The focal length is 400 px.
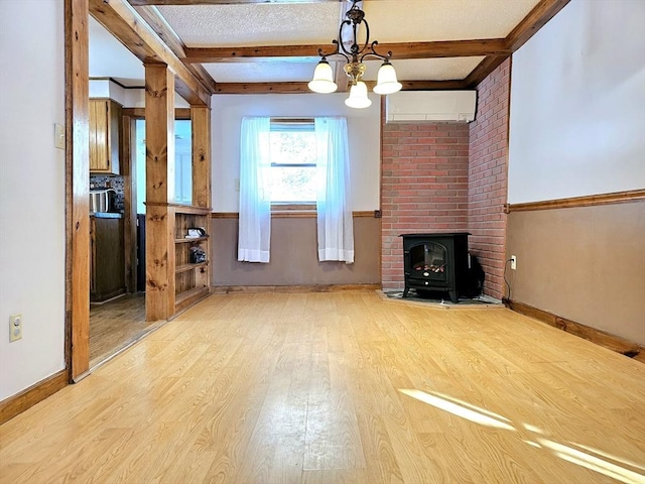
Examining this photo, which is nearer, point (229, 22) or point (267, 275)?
point (229, 22)

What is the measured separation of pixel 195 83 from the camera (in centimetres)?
405

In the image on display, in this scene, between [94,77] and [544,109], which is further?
[94,77]

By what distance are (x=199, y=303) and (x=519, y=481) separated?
3416 mm

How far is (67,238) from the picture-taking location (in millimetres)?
1919

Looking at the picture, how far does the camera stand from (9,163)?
1583mm

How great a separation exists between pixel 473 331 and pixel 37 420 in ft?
8.38

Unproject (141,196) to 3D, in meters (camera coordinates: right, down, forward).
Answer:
(-2.27, -0.57, 5.00)

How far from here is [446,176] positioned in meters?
4.62

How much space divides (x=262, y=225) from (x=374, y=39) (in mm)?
2215

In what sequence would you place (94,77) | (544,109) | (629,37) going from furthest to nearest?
(94,77) > (544,109) > (629,37)

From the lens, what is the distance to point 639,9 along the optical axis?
2.19 meters

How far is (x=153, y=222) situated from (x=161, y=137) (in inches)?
27.7

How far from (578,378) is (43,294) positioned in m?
2.53

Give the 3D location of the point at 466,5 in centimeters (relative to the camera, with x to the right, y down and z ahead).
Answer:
(105, -173, 292)

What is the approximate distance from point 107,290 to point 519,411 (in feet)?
13.3

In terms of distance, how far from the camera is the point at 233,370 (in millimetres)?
2082

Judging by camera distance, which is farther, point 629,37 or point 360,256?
point 360,256

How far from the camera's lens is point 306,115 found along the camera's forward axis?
15.2ft

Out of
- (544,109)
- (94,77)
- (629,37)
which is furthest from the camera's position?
(94,77)

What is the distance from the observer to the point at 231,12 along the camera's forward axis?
3.01 metres

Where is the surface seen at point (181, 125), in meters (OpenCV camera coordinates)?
(-2.17, -1.80, 6.18)

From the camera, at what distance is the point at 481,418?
1.54 metres
